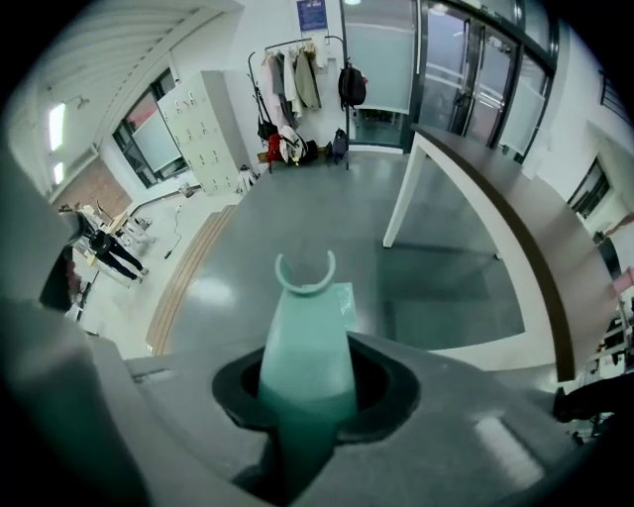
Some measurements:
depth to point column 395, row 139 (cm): 184.4
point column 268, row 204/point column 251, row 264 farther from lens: point column 268, row 204
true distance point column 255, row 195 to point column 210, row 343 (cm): 146.5
